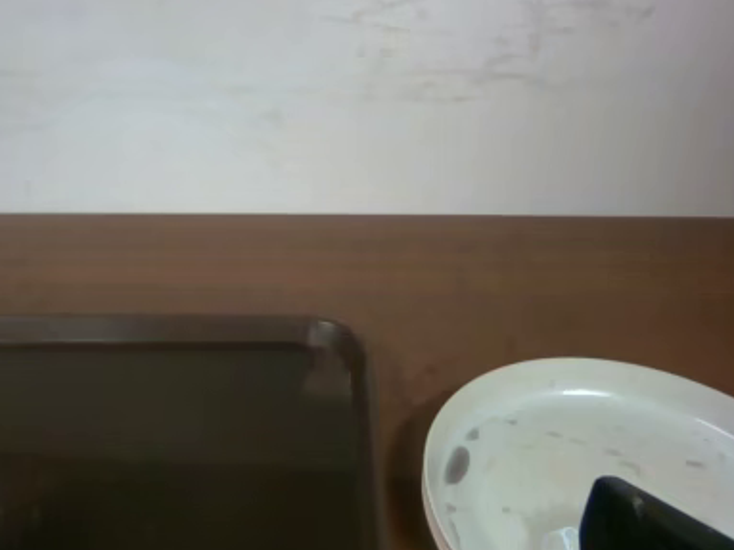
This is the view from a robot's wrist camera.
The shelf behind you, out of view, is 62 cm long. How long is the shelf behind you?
62 cm
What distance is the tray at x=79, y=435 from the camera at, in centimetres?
33.6
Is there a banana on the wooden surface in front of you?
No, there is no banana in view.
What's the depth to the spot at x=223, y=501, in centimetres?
30.3
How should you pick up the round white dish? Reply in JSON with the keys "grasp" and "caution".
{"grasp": "pinch the raised rim from the side", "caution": "keep it level and grip gently so it doesn't slip"}
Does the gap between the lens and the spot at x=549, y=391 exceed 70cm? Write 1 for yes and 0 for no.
0
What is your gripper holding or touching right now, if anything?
Possibly something small and whitish; unclear
